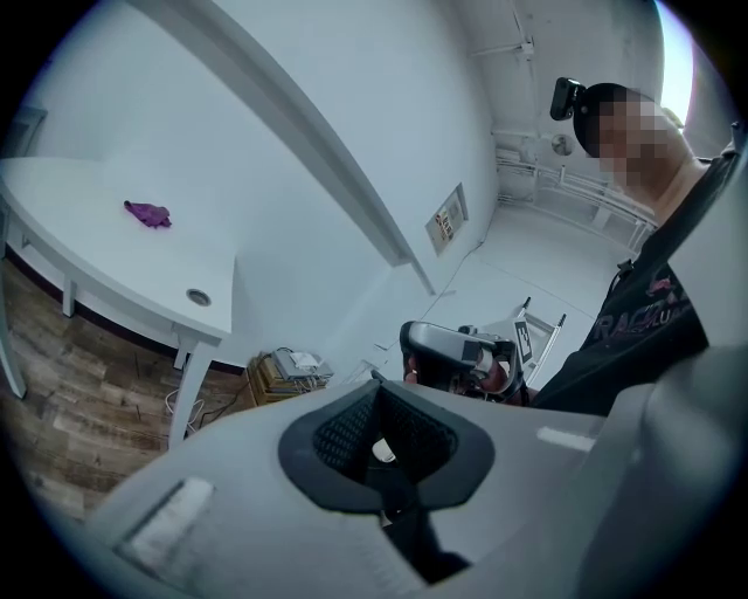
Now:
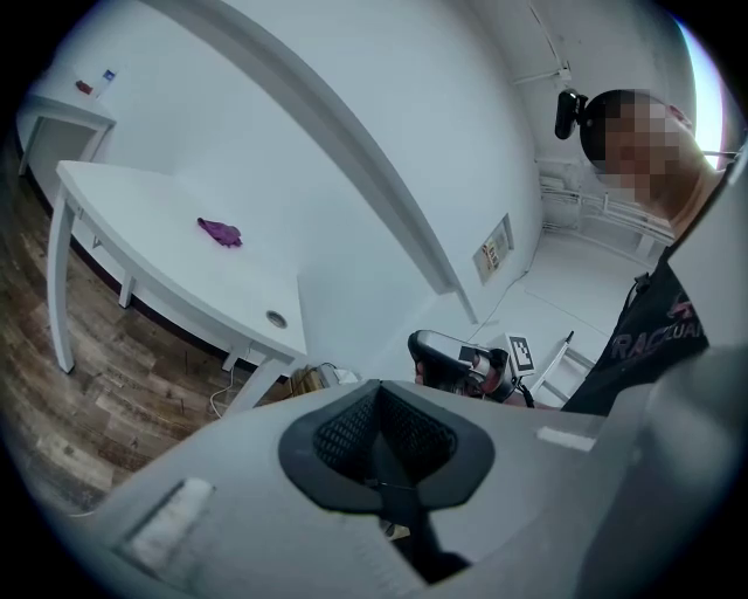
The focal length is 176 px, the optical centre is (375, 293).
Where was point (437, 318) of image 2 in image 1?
[393, 292]
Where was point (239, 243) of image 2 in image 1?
[167, 224]
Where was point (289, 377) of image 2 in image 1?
[242, 366]
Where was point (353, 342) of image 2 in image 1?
[307, 322]
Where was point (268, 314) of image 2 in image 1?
[189, 292]
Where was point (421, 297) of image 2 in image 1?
[374, 271]
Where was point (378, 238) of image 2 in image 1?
[321, 208]
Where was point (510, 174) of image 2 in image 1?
[463, 145]
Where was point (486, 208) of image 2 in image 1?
[438, 177]
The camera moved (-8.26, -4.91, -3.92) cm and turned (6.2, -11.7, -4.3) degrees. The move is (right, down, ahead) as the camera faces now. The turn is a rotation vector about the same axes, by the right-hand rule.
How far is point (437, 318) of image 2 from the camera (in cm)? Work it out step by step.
Match in image 1: (393, 292)
Lens distortion: small
Without the rotation = (393, 292) rotated by (-6.2, 11.7, 4.3) degrees = (430, 314)
Shift in x = 430 - 437 = -7 px, too small to triangulate
Depth by eye ≈ 145.4 cm
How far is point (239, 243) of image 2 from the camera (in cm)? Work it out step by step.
Match in image 1: (167, 224)
Lens distortion: too large to triangulate
Depth by eye ≈ 56.0 cm
